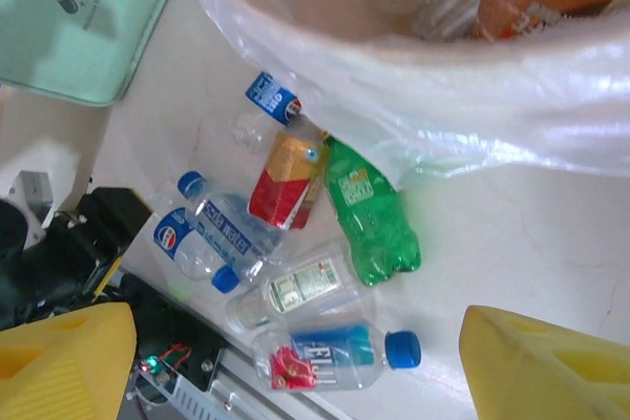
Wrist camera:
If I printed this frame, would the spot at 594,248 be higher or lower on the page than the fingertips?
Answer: In the frame, the spot at 594,248 appears higher than the fingertips.
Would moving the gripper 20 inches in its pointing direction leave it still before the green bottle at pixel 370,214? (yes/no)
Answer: no
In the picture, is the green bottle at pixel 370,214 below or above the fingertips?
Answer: In the picture, the green bottle at pixel 370,214 is above the fingertips.
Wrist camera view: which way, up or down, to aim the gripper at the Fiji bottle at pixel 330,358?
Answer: Down in the wrist-cam view.
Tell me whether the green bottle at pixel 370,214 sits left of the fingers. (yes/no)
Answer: no
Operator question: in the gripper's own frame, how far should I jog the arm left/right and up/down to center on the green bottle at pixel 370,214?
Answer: You'd move 2.5 inches to the right and 4.6 inches down.
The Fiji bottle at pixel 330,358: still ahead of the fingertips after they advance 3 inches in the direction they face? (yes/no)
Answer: yes
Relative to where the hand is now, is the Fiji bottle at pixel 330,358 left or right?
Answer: Pretty sure it's right.
